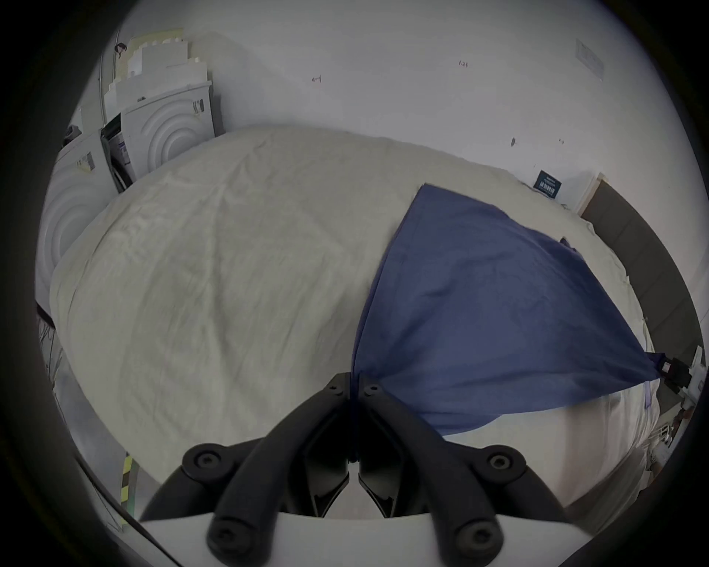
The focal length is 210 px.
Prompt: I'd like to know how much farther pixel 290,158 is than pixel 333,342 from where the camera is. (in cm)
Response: ~27.4 centimetres

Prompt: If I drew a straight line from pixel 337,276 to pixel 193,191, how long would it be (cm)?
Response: ~40.8 centimetres

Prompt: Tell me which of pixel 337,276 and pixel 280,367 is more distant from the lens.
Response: pixel 337,276

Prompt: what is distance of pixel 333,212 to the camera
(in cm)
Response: ~32.1 centimetres

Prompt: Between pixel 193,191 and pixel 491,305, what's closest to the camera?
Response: pixel 491,305

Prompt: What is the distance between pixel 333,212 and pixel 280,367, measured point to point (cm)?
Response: ~24.4 centimetres

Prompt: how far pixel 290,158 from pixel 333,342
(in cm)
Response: ~49.4 centimetres

